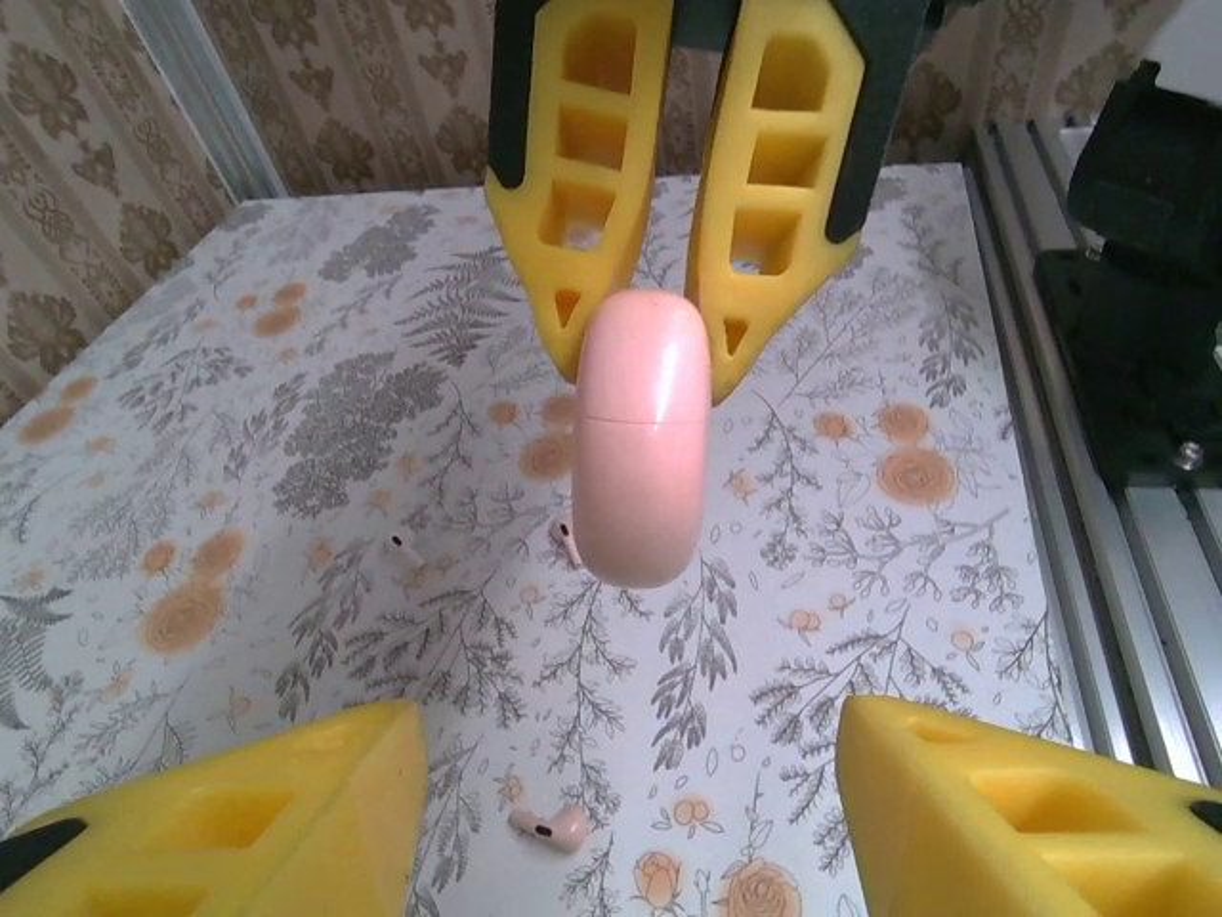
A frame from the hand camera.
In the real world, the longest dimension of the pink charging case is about 0.05 metres.
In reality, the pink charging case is 0.02 metres wide.
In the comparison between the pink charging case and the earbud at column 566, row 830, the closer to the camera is the pink charging case.
